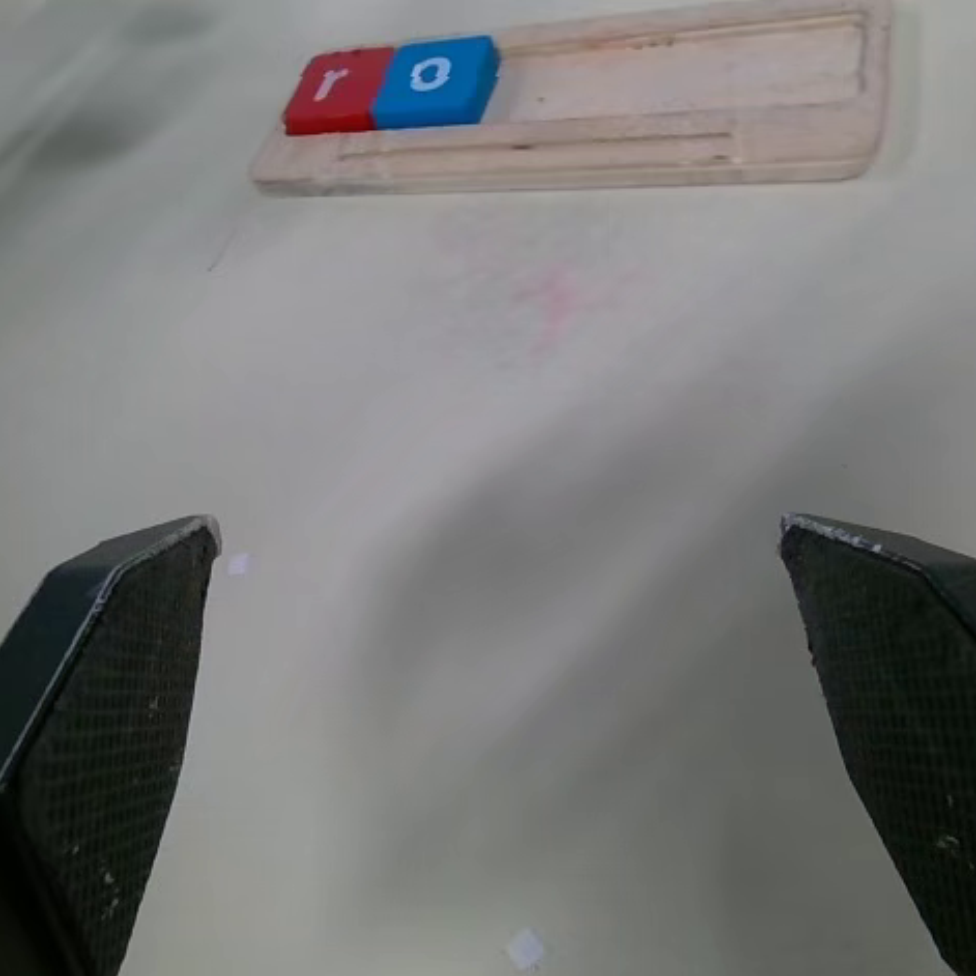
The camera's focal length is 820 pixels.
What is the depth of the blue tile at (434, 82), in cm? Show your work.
Physical size ≈ 3.3 cm
Endpoints: (382, 86), (496, 78)
Size in the image = sqrt((496 - 382)^2 + (86 - 78)^2) = 114 px
Distance from the camera = focal length * physical size / size in the image = 820 * 3.3 / 114 = 23.7 cm
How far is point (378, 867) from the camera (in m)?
0.137
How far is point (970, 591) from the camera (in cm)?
7.2
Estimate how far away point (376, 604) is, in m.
0.163
